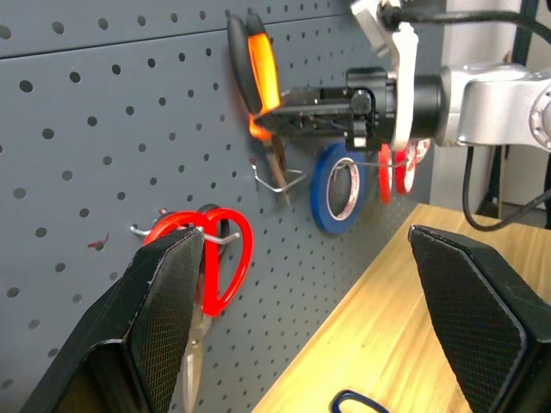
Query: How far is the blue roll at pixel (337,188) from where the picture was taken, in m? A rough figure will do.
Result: 0.42 m
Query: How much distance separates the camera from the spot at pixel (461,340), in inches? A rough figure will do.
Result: 3 in
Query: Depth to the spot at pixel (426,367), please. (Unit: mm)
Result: 401 mm
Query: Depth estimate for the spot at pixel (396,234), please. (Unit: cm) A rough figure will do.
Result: 64 cm
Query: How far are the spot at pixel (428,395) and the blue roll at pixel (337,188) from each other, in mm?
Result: 257 mm
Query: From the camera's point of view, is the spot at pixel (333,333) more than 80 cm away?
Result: no
